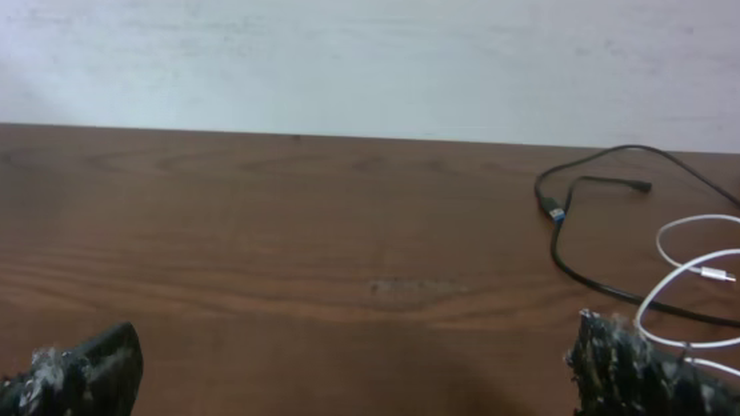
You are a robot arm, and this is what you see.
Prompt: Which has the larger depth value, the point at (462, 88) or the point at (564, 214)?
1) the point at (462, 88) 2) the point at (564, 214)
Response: 1

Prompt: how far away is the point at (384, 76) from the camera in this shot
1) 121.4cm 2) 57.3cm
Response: 2

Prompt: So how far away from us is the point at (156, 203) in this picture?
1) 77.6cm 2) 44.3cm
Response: 2

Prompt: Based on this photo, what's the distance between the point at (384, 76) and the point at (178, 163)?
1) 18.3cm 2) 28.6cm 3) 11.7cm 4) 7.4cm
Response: 2

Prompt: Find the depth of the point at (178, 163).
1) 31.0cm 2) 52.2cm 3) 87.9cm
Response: 2

